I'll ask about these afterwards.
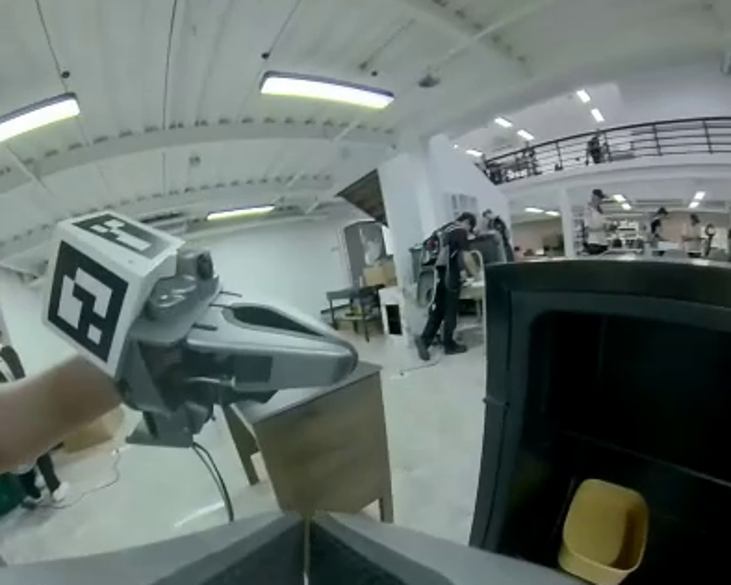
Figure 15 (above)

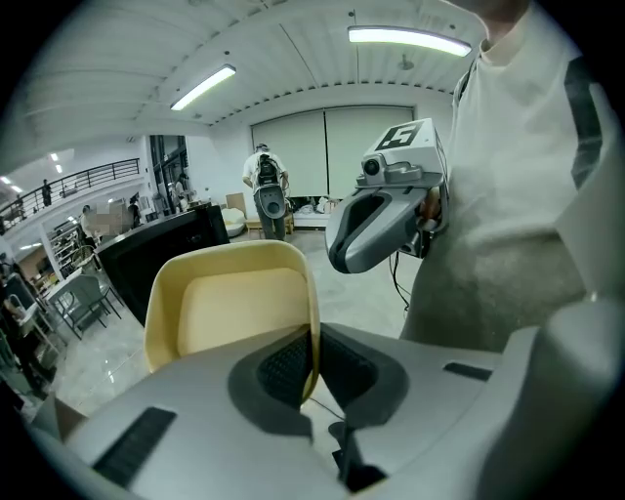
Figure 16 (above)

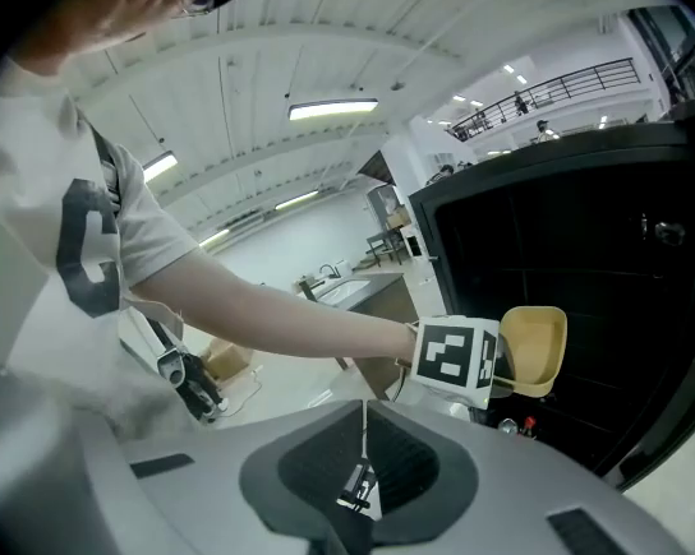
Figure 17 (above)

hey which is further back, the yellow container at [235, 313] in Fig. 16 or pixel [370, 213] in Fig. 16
pixel [370, 213] in Fig. 16

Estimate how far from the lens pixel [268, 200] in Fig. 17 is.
13.8 feet

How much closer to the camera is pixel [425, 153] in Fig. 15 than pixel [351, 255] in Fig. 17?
3.8 feet

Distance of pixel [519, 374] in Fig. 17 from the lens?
0.7 feet

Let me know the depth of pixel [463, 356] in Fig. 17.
0.4 feet

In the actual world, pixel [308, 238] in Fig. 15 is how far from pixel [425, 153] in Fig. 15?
8.1 feet

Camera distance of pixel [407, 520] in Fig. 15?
3.4 feet

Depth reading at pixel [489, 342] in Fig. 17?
0.4 feet

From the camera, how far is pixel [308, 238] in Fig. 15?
17.2 feet

